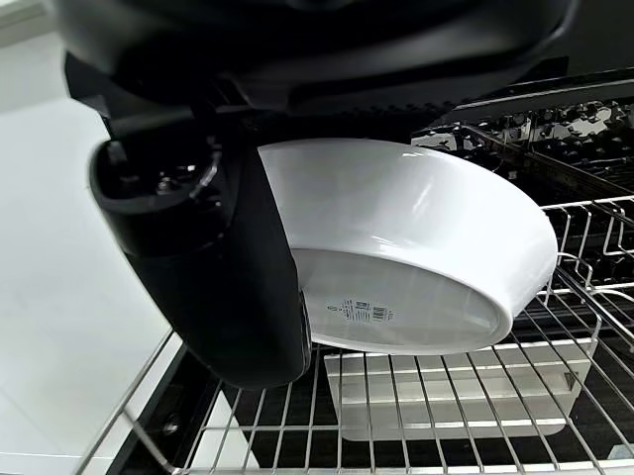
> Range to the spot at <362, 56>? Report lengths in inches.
1.8 in.
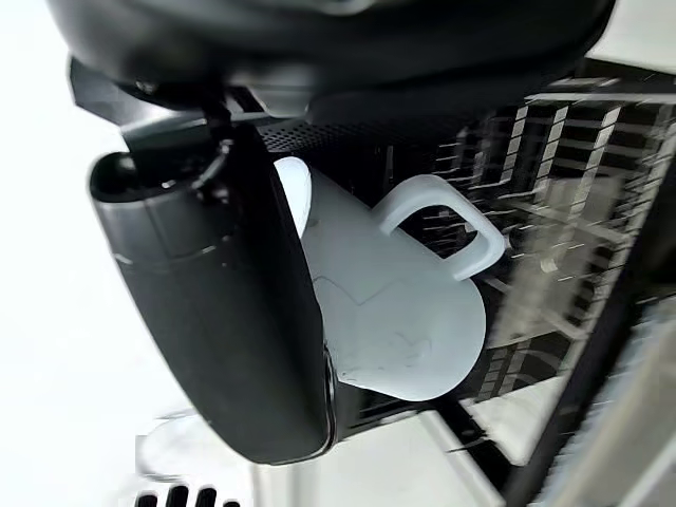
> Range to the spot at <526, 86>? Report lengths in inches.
2.1 in.
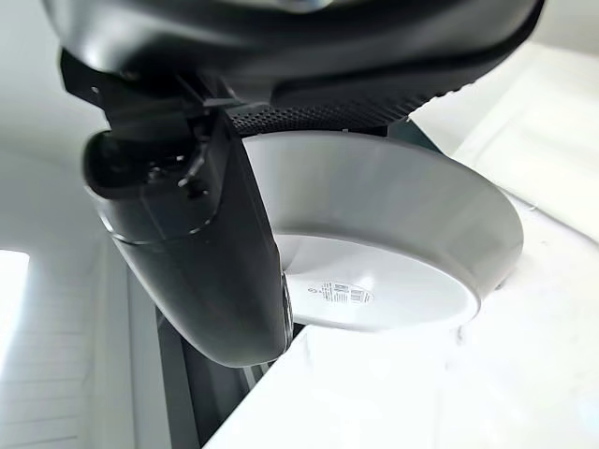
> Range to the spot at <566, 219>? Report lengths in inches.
19.6 in.
